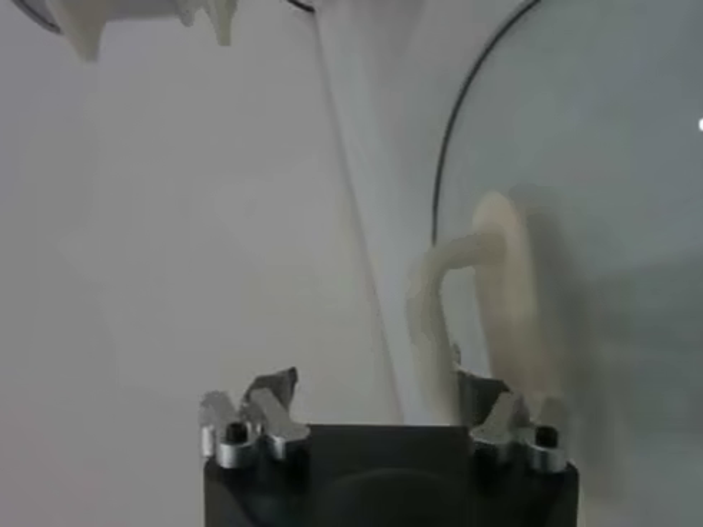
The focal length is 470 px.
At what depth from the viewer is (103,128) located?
0.548 m

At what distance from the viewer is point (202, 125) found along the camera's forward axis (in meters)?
0.572

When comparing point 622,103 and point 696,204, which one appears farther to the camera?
point 622,103

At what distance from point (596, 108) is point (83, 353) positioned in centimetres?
50.8

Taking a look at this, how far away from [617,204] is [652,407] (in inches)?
3.08

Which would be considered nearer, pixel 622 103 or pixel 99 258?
pixel 622 103

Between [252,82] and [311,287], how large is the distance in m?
0.269

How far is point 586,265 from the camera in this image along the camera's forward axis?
19.5cm

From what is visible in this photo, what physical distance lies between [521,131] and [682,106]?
83mm

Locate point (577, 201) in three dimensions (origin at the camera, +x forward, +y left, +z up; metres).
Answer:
(0.195, -0.095, 0.026)

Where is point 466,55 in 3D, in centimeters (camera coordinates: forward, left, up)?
(25.6, -6.3, 11.4)

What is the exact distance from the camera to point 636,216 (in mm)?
167

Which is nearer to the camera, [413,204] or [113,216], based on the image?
[413,204]

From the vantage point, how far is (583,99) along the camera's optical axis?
182 mm

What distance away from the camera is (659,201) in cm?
15.7

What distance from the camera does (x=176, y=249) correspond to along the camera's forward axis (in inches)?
20.99

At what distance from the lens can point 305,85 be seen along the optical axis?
0.604m

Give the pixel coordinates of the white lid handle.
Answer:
[498, 308]
